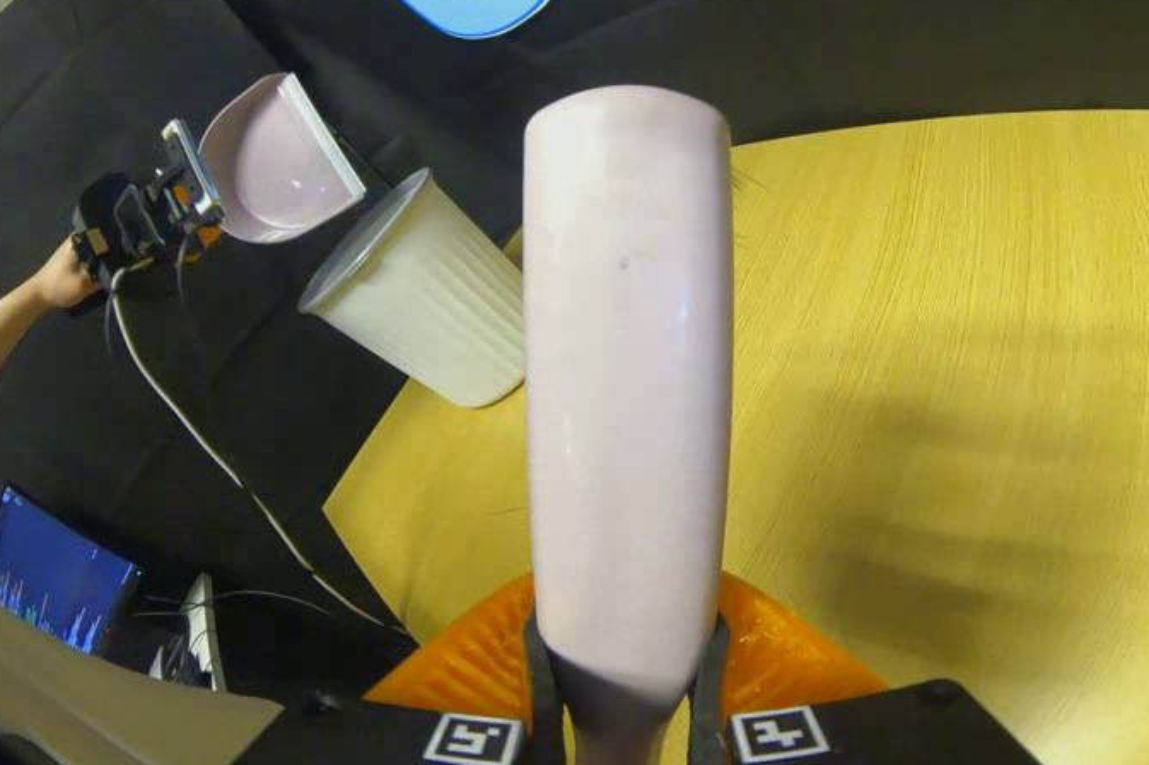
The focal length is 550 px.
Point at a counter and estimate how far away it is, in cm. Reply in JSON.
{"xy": [1047, 398], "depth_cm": 24.6}
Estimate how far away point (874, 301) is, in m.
0.383
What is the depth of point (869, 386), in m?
0.343
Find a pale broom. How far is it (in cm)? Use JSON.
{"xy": [629, 398], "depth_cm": 8.7}
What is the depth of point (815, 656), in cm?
8.5
